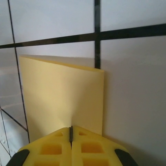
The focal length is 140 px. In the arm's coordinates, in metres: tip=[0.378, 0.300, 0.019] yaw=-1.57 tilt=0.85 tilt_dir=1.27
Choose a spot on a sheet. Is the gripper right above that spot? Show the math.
Sheet: pixel (61, 93)
Spot straight below the gripper: (76, 131)
Error right in the image: about -0.010 m
Error up in the image: about 0.027 m
Image right, in the arm's axes = (cos(yaw), sin(yaw)) = (cos(-1.57), sin(-1.57)) = (0.001, -1.000)
Image up, in the arm's axes = (-sin(yaw), cos(yaw)) = (1.000, 0.001)
Move = error right * image right + error up * image up = -0.010 * (0.001, -1.000) + 0.027 * (1.000, 0.001) = (0.027, 0.010) m
Target = tip + move = (0.378, 0.300) + (0.027, 0.010) = (0.405, 0.310) m
Length of the move = sqrt(0.027^2 + 0.010^2) = 0.029 m
Lined up (within 0.02 m)? 0.029 >= 0.02, so no
